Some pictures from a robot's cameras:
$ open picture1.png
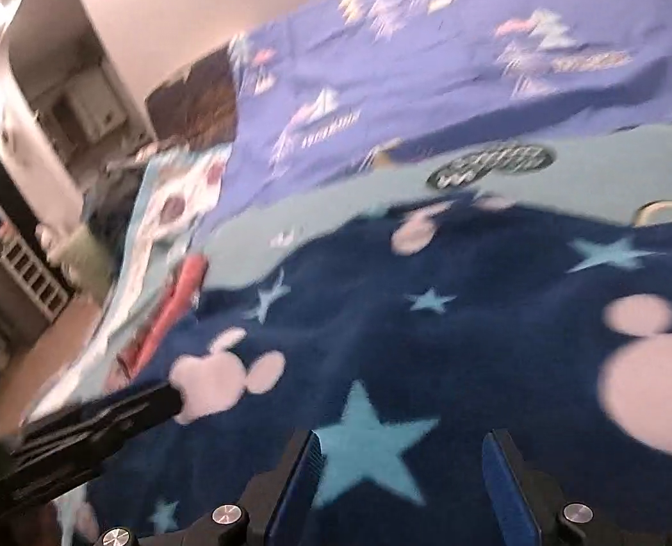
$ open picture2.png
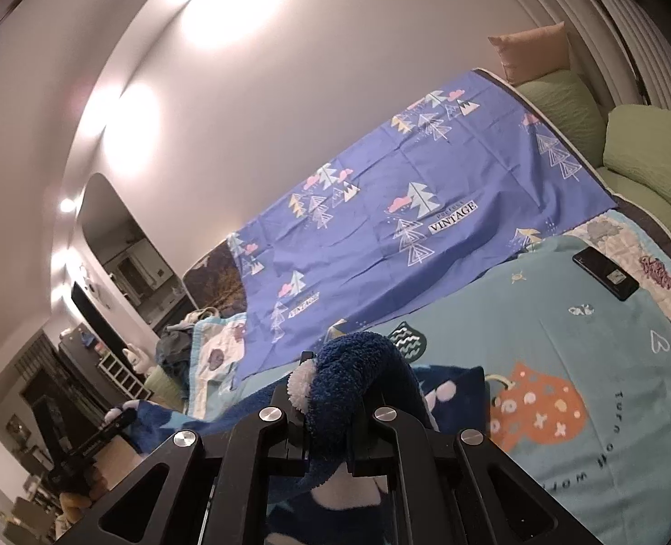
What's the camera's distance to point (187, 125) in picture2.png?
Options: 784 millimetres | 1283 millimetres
1283 millimetres
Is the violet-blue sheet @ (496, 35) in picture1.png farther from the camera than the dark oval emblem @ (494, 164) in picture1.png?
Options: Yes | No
Yes
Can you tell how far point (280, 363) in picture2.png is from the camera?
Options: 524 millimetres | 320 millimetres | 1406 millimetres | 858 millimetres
858 millimetres
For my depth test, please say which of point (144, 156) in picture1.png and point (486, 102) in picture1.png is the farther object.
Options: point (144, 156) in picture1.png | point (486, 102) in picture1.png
point (144, 156) in picture1.png
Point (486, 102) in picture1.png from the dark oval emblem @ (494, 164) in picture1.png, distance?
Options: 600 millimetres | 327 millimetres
327 millimetres
